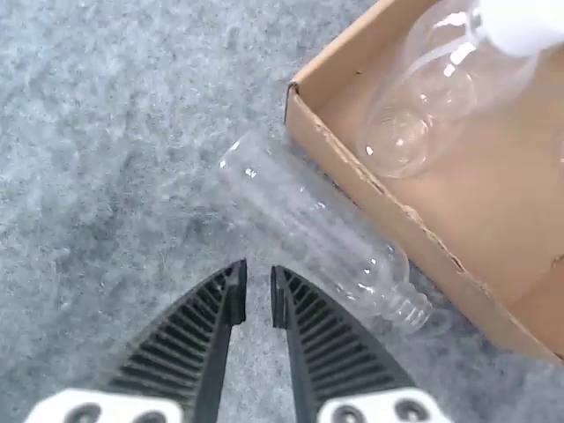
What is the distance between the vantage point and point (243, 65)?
0.803ft

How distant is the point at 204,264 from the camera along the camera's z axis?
0.665 ft

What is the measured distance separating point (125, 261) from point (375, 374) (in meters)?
0.15

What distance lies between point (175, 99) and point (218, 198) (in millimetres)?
68

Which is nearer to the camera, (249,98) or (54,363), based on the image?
(54,363)

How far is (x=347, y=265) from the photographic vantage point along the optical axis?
0.676ft

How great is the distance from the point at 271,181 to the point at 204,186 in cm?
3.9

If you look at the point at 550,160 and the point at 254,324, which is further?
the point at 550,160

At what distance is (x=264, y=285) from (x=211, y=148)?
85 millimetres

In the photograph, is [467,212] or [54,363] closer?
[54,363]

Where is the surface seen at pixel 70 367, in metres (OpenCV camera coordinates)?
(-0.106, 0.075, 0.192)

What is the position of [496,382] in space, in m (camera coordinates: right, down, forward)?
(0.107, 0.088, 0.206)

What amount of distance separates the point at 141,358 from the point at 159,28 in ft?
0.69

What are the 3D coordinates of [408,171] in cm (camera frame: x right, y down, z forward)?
(7.0, -2.4, 23.5)

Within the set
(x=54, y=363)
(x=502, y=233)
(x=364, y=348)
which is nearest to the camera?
(x=364, y=348)

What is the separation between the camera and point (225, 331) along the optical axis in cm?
10.9

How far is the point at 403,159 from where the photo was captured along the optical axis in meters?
0.23

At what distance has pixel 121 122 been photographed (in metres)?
0.23

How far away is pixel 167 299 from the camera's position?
0.20m

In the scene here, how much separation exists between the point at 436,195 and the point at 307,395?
7.14 inches

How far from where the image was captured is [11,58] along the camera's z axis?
235 millimetres

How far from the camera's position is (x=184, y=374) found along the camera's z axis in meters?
0.09

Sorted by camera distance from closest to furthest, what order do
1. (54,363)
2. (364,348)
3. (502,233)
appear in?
(364,348), (54,363), (502,233)
